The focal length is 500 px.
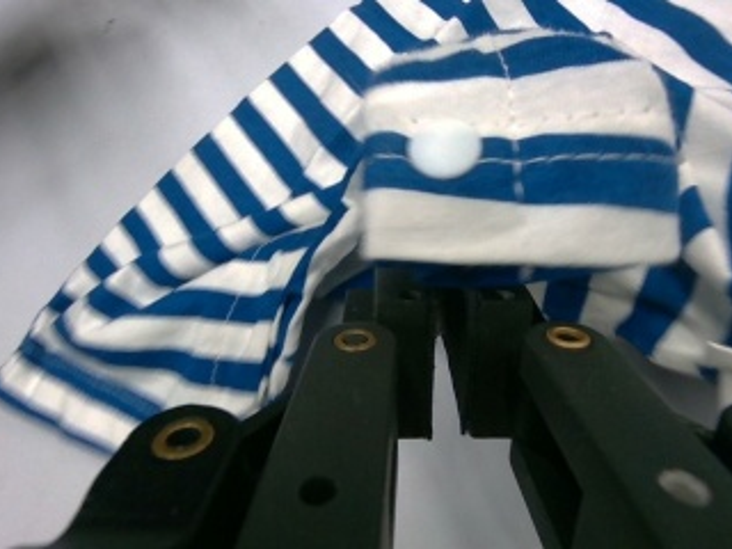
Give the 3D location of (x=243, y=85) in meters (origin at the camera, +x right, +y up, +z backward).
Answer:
(-0.047, 0.072, -0.193)

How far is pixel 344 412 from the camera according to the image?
6.1cm

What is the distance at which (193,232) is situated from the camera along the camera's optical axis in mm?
180

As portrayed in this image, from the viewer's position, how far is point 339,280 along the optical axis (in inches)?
5.63

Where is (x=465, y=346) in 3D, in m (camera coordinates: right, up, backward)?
(0.017, -0.012, -0.082)

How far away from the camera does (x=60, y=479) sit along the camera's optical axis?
0.171 metres

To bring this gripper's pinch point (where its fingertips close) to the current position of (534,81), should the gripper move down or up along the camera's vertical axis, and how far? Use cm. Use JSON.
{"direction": "up", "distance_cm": 3.8}

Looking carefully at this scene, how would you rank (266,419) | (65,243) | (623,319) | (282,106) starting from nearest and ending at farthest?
(266,419)
(623,319)
(282,106)
(65,243)

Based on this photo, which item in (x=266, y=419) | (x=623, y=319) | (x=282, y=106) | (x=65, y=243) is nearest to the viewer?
(x=266, y=419)

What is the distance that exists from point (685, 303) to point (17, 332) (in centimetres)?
22.8

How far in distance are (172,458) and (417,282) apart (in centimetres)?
4.7

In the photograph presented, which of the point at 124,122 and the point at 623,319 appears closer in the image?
the point at 623,319

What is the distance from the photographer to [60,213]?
213 mm

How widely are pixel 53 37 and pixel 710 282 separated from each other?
0.988 feet

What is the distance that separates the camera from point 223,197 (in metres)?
0.178

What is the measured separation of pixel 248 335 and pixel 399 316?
0.285 ft

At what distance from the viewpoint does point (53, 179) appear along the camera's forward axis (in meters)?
0.222

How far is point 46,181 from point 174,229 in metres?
0.085

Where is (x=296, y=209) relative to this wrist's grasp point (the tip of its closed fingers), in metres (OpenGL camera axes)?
(-0.037, 0.027, -0.048)

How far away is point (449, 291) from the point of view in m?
0.094

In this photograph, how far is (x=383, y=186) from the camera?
80 millimetres

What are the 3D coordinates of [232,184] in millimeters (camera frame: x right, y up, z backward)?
(-47, 32, -178)

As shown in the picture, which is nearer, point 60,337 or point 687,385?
point 687,385

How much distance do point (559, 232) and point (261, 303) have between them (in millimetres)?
102

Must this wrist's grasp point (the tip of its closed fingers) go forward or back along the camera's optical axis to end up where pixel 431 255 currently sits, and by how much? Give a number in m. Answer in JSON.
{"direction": "back", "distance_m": 0.033}

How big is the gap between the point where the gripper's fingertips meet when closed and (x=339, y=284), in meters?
0.041

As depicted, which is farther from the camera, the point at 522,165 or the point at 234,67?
the point at 234,67
